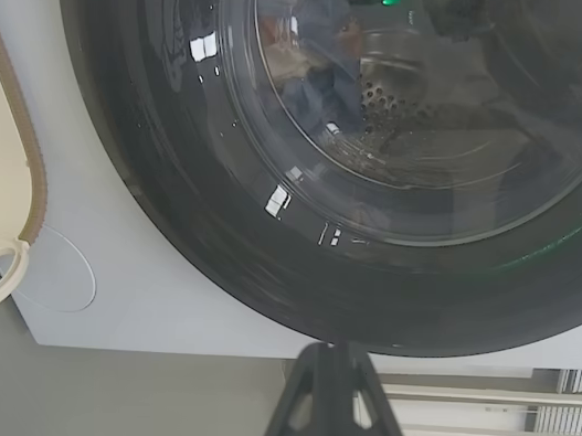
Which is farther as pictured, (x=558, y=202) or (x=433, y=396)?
(x=433, y=396)

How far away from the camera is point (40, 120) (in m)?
0.47

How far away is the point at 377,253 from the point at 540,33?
0.649 feet

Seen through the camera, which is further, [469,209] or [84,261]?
[84,261]

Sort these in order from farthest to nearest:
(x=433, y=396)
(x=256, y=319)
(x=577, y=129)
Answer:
(x=433, y=396), (x=256, y=319), (x=577, y=129)

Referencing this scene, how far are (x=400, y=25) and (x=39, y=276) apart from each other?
41.7 centimetres

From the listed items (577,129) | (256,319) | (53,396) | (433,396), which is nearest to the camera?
(577,129)

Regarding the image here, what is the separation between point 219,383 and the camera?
1172mm

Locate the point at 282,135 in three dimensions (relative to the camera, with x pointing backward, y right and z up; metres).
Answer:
(-0.445, -0.006, 0.066)

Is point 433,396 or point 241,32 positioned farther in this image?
point 433,396

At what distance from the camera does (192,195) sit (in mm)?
415

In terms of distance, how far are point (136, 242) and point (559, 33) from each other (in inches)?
15.24

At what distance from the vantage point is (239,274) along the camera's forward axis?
434 millimetres

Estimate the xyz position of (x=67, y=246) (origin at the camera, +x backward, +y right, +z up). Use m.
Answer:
(-0.529, -0.210, -0.029)

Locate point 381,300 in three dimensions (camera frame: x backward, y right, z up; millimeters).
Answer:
(-428, 74, -68)

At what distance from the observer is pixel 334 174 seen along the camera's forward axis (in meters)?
0.45

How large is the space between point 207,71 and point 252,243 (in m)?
0.13

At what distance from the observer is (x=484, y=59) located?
0.39 m

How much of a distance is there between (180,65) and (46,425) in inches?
19.40

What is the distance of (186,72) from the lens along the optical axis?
0.39 metres

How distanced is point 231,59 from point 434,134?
0.547 ft

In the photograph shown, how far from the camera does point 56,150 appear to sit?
1.572ft

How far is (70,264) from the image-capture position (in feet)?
1.77
